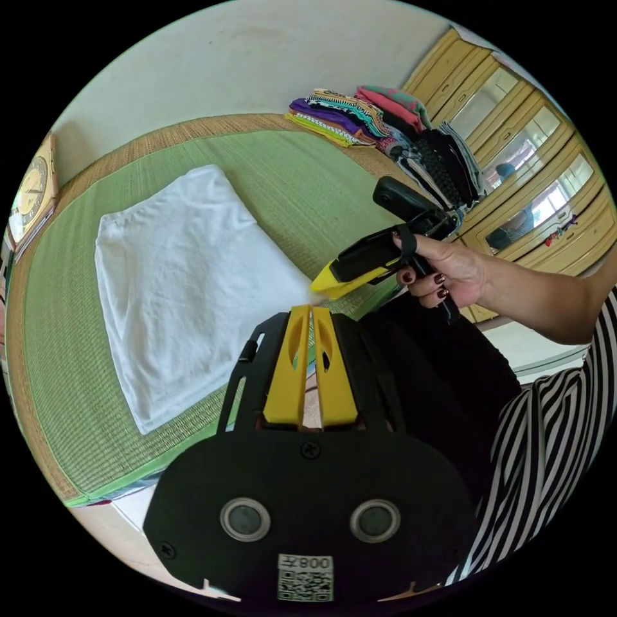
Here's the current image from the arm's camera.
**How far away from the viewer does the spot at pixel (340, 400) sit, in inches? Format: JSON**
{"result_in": 2.6}

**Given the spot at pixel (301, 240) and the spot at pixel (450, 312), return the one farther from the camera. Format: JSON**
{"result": "spot at pixel (301, 240)"}

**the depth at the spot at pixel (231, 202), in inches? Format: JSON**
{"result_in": 11.2}

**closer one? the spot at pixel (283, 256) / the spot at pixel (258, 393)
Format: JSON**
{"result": "spot at pixel (258, 393)"}

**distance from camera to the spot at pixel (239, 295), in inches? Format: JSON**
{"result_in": 9.4}

